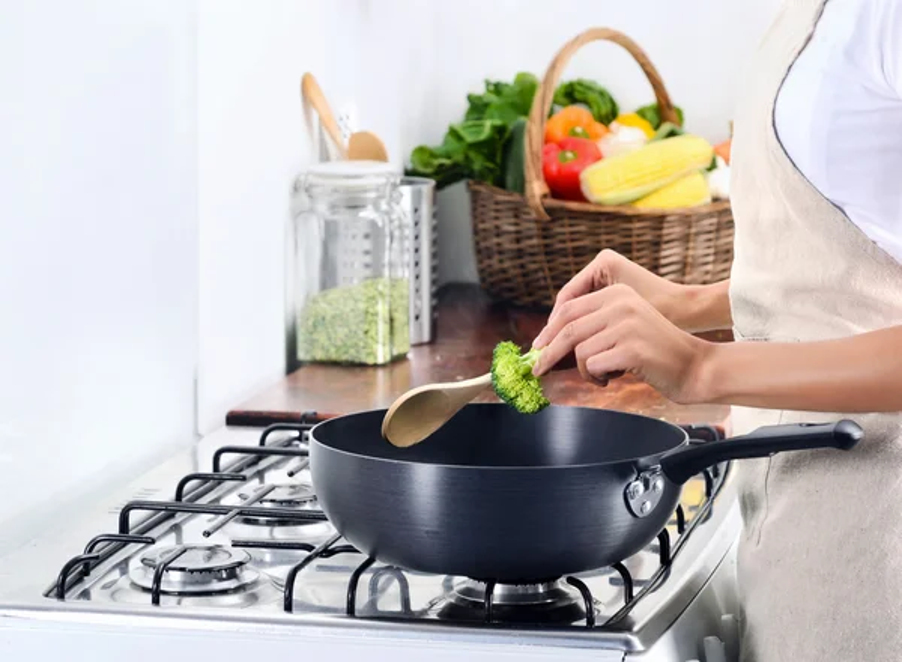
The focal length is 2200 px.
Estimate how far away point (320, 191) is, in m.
2.316
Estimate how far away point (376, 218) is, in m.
2.356
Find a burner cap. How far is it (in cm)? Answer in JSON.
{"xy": [514, 604], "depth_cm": 157.7}
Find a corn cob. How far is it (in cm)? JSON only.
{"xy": [644, 169], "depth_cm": 263.0}
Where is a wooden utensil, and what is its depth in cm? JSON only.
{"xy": [445, 403], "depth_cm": 166.0}
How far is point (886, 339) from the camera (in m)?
1.532
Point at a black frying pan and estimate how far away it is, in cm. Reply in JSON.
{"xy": [522, 486], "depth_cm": 150.2}
